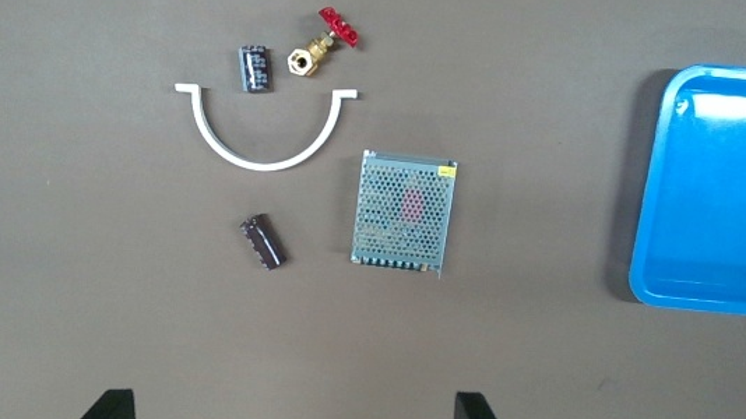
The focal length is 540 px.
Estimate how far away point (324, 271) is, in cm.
64.2
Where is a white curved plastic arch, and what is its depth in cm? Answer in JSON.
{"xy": [192, 88], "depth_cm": 58.7}
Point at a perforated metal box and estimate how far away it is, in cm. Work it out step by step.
Position in the image: (405, 190)
Edge pixels: (397, 267), (410, 157)
Apparent size = √((410 - 397)² + (267 - 157)²) = 111 px
True size ≈ 12.2 cm
Depth = focal length · true size / apparent size = 540 · 12.2 / 111 = 59.4 cm
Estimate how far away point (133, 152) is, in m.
0.627
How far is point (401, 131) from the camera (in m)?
0.610
